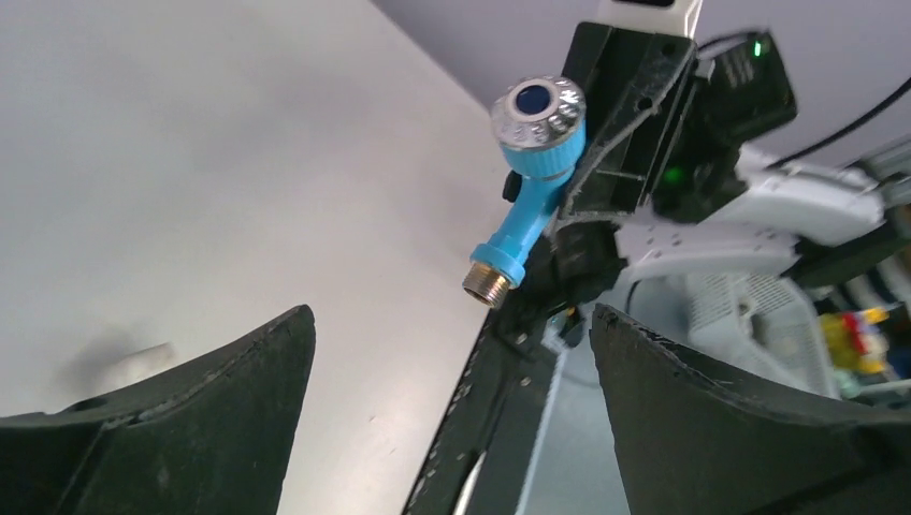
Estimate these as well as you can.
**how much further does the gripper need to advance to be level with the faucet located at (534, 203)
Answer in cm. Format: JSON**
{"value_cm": 7.8}

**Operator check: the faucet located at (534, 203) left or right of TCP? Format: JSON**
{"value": "right"}

